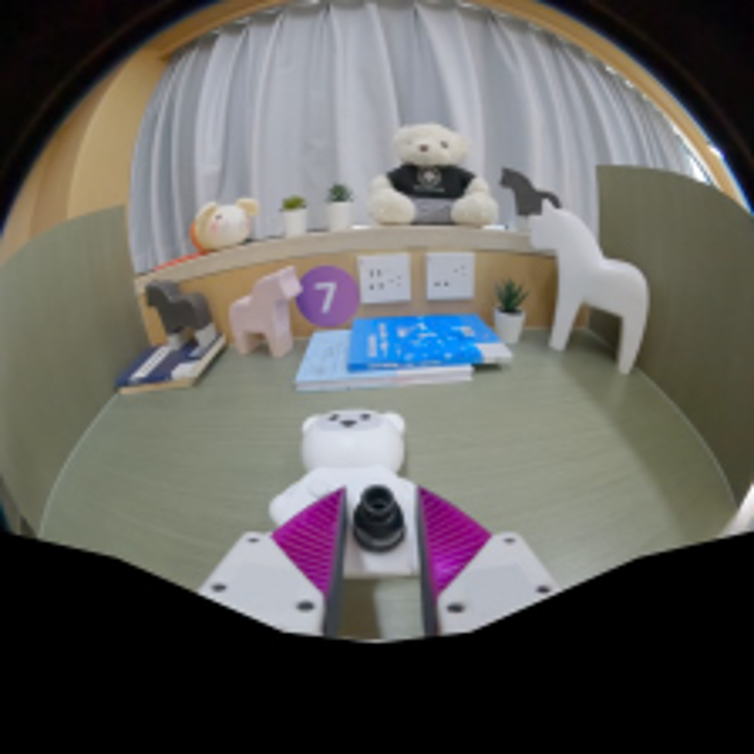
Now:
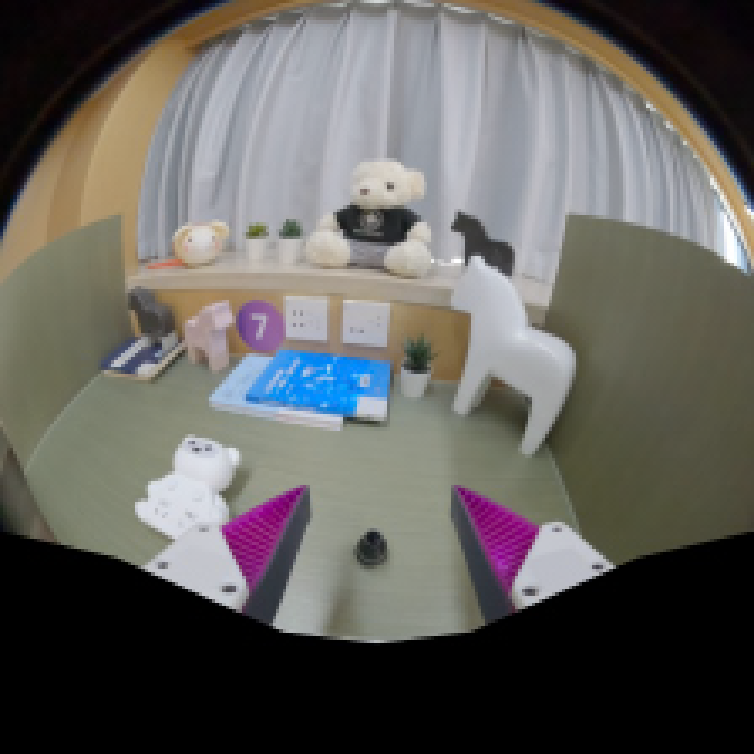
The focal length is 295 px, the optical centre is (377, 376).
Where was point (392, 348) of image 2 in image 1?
[478, 298]
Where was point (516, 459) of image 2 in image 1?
[619, 378]
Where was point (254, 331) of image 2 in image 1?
[319, 303]
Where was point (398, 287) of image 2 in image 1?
[478, 235]
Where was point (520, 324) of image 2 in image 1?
[598, 255]
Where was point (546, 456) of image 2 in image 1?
[638, 371]
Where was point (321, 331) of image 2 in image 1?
[404, 290]
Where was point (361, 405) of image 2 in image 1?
[485, 350]
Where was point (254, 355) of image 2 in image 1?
[321, 331]
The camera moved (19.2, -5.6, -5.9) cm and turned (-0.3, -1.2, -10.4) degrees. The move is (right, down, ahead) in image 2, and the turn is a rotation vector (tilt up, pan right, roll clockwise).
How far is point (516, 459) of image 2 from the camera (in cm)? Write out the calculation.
Match in image 1: (619, 378)
Lens distortion: too large to triangulate
Depth by eye: about 42.1 cm
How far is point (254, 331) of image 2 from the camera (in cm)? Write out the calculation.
Match in image 1: (319, 303)
Lens distortion: too large to triangulate
Depth by eye: about 58.2 cm
